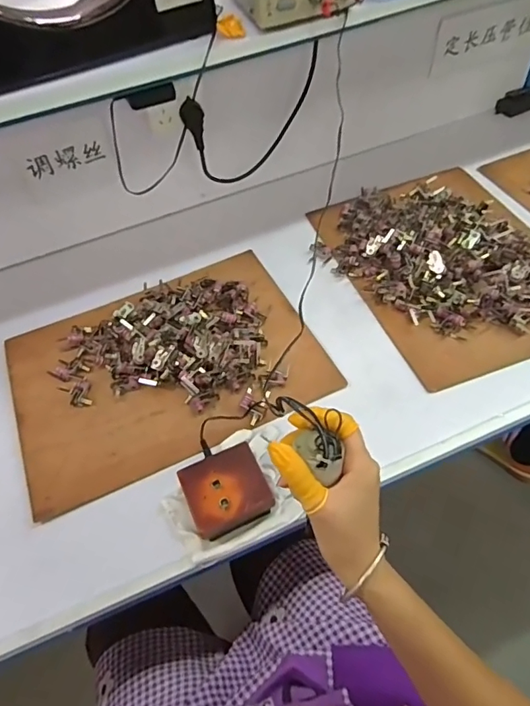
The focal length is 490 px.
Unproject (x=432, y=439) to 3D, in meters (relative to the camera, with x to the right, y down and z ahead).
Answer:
(0.193, 0.100, 0.563)

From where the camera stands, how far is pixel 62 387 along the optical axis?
2.082ft

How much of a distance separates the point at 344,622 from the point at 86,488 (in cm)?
32.7

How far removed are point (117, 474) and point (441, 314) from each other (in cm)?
46.2

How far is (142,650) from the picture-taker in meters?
0.608

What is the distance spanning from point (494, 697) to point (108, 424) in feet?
1.547

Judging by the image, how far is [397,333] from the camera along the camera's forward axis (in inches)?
25.95

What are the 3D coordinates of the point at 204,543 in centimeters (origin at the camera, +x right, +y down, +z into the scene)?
(-6.3, 19.8, 50.3)

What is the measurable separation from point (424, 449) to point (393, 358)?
0.132 meters

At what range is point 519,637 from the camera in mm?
1211

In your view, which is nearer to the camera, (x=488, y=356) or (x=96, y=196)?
(x=488, y=356)

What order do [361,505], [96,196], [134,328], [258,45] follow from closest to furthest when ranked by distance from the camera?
[361,505], [258,45], [134,328], [96,196]

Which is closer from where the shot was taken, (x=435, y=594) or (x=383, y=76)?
(x=383, y=76)

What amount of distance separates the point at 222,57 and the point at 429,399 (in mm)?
463

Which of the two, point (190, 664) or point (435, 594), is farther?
point (435, 594)

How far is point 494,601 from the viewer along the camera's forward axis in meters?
1.278

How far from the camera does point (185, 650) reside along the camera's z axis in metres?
0.608

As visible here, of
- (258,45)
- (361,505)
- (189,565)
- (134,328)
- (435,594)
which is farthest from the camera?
(435,594)

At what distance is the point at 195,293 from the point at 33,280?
0.341 m

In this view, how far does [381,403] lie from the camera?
0.602 meters

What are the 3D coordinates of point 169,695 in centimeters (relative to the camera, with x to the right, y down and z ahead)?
(-10.6, 38.3, 53.9)

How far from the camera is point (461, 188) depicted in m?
0.791

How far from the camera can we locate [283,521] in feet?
1.693
